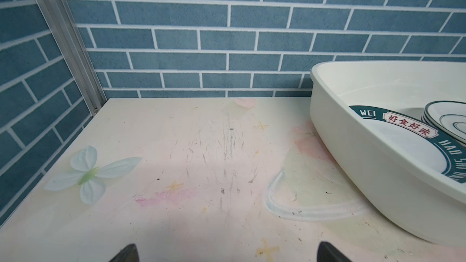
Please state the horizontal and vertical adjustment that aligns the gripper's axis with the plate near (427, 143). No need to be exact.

right: 32 cm, down: 4 cm

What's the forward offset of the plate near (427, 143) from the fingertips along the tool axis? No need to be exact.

approximately 20 cm

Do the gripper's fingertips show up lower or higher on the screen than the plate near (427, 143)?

lower

